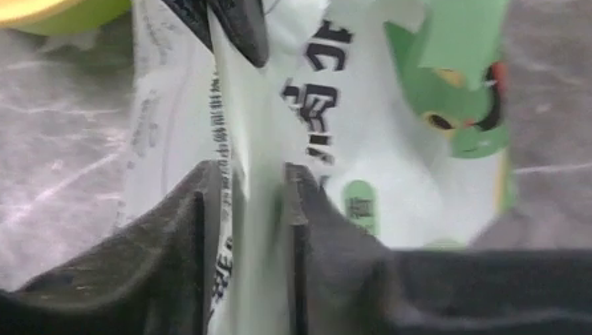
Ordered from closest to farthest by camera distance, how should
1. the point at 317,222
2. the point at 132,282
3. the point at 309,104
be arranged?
the point at 132,282 → the point at 317,222 → the point at 309,104

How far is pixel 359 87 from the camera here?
0.625ft

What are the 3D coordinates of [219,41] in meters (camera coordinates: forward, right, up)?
(0.147, -0.020, 0.033)

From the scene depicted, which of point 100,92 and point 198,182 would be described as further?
point 100,92

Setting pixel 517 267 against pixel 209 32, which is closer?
pixel 517 267

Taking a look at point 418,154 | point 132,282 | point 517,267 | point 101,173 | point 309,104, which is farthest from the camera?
point 101,173

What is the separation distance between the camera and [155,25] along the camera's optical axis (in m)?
0.23

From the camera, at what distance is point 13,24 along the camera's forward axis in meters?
0.25

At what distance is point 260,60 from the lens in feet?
0.52

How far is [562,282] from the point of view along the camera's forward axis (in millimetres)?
36

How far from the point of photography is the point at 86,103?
0.33 metres

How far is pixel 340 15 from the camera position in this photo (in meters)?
0.18

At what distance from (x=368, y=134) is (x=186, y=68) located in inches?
2.76

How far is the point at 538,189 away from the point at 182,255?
260 millimetres

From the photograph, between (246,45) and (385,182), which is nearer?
(246,45)

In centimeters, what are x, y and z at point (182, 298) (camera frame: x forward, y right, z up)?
(10.6, -2.1, -2.3)

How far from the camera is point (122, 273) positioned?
8.3 cm

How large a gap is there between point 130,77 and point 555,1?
0.25 metres

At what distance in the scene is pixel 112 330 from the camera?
0.06m

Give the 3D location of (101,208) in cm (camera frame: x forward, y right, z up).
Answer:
(31.6, -10.7, -2.2)

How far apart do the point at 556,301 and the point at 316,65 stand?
0.495 feet

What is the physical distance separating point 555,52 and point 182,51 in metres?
0.23

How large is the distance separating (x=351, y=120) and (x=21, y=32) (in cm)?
24.2
